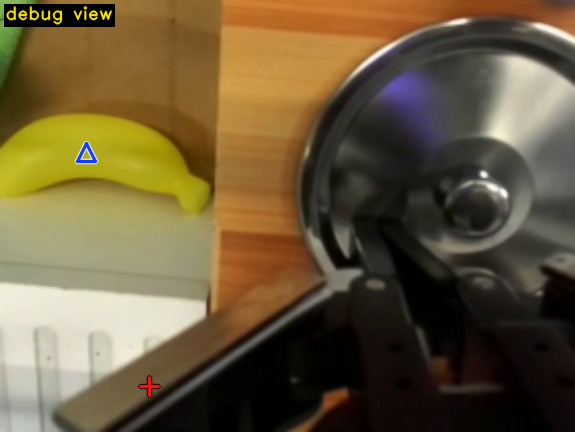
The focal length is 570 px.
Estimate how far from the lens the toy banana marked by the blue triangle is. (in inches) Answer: Roughly 10.0 in from the viewpoint.
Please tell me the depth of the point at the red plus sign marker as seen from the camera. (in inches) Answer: Depth: 3.7 in.
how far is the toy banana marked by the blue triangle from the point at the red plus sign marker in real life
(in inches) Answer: I'd say 7.2 in.
